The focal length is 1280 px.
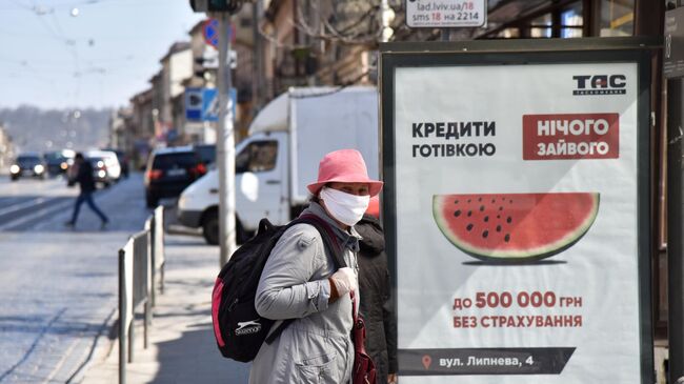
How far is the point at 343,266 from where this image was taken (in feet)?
15.4

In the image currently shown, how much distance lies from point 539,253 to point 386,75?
1020 millimetres

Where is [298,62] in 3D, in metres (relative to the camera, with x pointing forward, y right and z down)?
(43.97, -1.49, -4.43)

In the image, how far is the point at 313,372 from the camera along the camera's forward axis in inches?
181

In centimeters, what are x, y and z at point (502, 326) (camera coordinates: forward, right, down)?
(560, 70, 59)

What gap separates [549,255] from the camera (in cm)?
559

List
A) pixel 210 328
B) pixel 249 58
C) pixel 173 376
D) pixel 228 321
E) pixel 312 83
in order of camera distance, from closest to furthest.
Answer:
1. pixel 228 321
2. pixel 173 376
3. pixel 210 328
4. pixel 312 83
5. pixel 249 58

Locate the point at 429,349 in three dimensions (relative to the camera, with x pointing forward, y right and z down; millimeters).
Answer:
(5625, 385, 691)

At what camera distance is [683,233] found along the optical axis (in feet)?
17.8

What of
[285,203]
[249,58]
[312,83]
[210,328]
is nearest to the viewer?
[210,328]

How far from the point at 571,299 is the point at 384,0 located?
7.82 meters

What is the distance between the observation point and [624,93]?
5531 mm

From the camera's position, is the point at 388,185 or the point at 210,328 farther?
the point at 210,328

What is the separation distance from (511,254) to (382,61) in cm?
101

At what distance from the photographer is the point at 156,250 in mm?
12312

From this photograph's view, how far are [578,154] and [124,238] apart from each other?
2015 cm

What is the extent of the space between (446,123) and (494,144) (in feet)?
0.74

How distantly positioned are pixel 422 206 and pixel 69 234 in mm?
21800

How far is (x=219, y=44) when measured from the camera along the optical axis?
1423cm

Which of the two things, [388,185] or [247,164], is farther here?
[247,164]

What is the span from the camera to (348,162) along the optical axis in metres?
4.78

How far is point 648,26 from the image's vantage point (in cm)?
990

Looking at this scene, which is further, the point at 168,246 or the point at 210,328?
the point at 168,246
